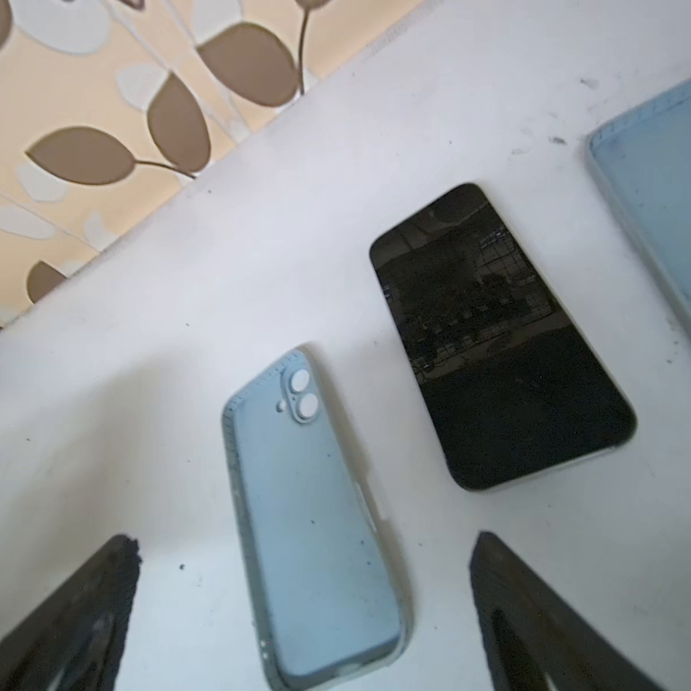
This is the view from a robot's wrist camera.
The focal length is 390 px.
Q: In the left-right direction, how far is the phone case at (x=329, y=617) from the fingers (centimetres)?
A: 1.3cm to the right.
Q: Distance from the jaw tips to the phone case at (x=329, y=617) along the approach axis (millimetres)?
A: 42mm.
